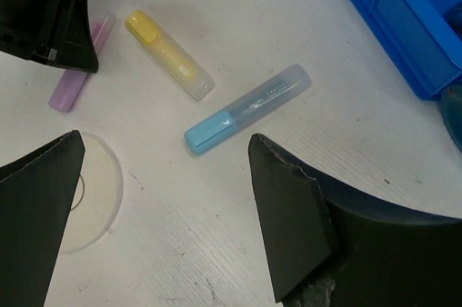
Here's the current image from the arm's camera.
<question>Which side edge of the image does the yellow highlighter at pixel column 158, row 43 fail to be nearer to than the blue highlighter at pixel column 286, row 85, left or right?</question>
<answer>right</answer>
<question>If the robot exchanged the positions of the purple highlighter at pixel column 69, row 87 and the blue highlighter at pixel column 286, row 85, would the purple highlighter at pixel column 69, row 87 appear on the left or right of the blue highlighter at pixel column 286, row 85?</question>
<answer>right</answer>
<question>If a cloth were dragged sideways across the view toward the right, which would be the final one it met, the purple highlighter at pixel column 69, row 87 or the yellow highlighter at pixel column 158, row 43?</question>
<answer>the yellow highlighter</answer>
<question>Suppose the blue tray at pixel column 403, row 2 and a cup placed at the exact middle of the image trade positions. Which way does the cup travel, right or left?</question>
<answer>right</answer>
